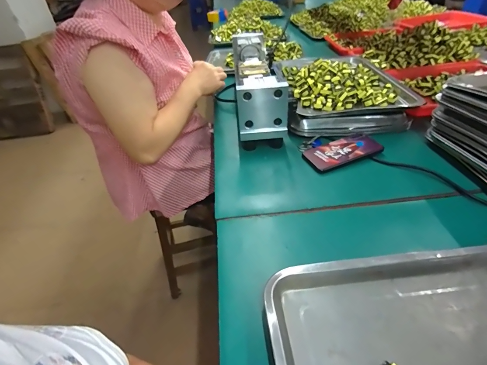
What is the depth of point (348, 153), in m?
0.564
